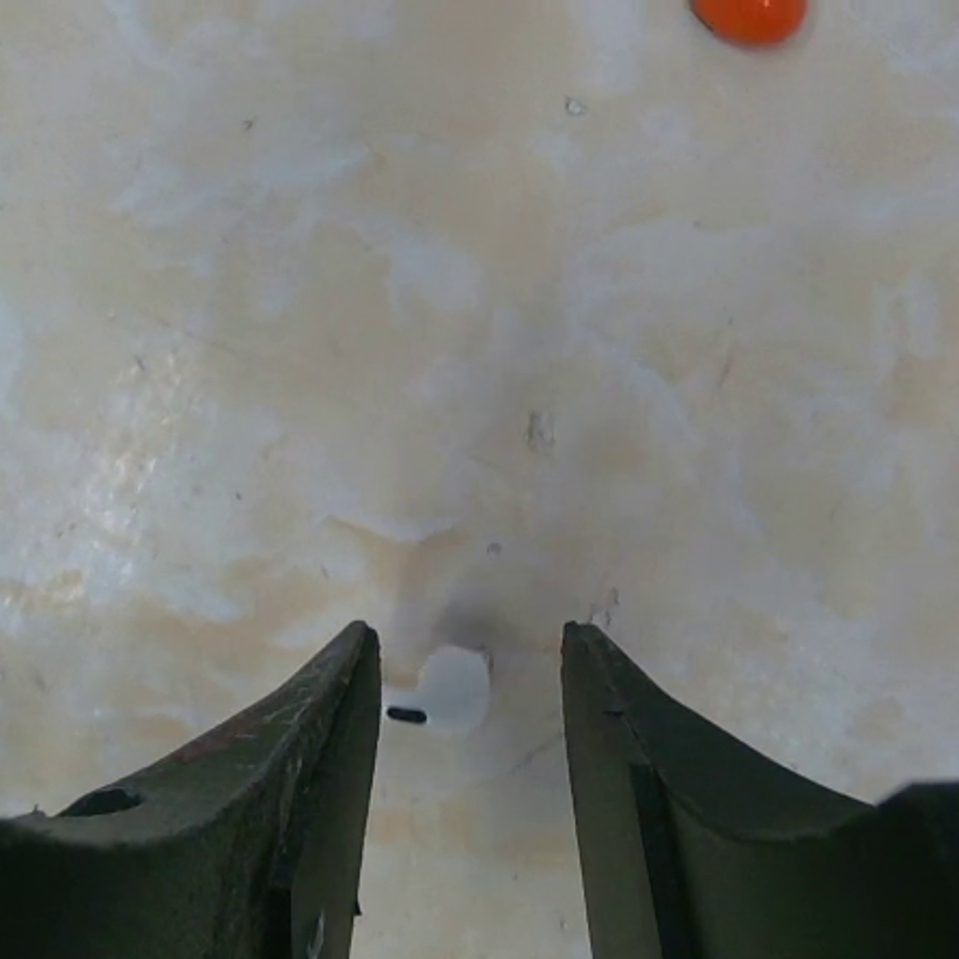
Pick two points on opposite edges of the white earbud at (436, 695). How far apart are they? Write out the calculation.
Physical size ~ 1.7 cm
Edges: (436, 649), (436, 731)
Apparent size = 731 - 649 = 82 px
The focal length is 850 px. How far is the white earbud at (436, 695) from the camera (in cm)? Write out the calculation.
Depth = focal length * physical size / apparent size = 850 * 1.7 / 82 = 17.6 cm
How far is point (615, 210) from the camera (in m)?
0.161
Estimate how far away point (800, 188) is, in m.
0.159
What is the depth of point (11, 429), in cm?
17.2
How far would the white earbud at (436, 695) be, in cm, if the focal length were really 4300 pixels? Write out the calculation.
Depth = focal length * physical size / apparent size = 4300 * 1.7 / 82 = 89.1 cm
